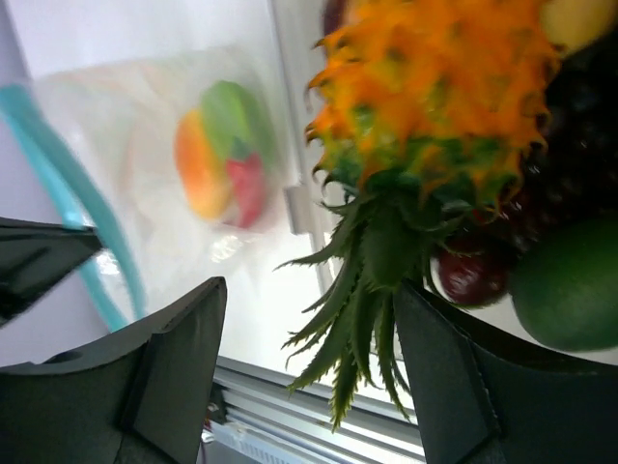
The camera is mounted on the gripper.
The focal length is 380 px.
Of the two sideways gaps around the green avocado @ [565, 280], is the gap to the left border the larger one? yes
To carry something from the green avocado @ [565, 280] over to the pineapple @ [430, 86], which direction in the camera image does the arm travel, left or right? left
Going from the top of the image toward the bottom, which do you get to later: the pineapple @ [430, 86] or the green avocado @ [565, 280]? the green avocado
